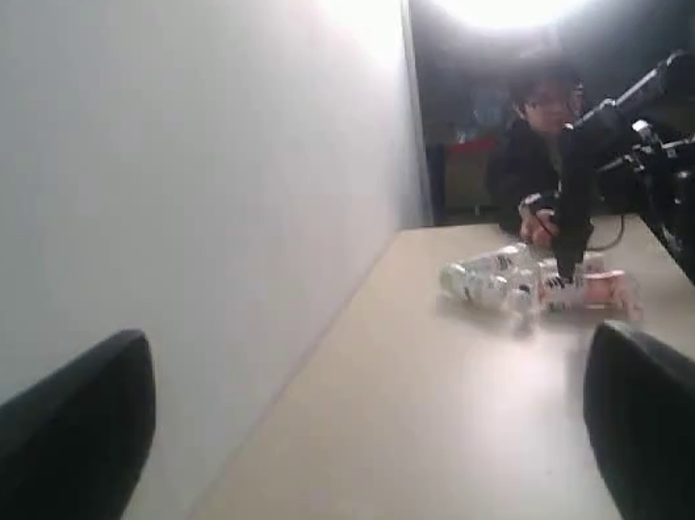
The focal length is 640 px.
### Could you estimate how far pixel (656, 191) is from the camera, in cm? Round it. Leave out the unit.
156

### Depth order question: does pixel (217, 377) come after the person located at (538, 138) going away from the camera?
no

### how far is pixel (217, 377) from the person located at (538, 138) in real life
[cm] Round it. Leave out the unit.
135

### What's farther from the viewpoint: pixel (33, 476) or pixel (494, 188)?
pixel (494, 188)

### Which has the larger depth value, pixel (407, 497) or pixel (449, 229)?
pixel (449, 229)

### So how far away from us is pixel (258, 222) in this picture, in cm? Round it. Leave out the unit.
99

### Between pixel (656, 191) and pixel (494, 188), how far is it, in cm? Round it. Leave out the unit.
53

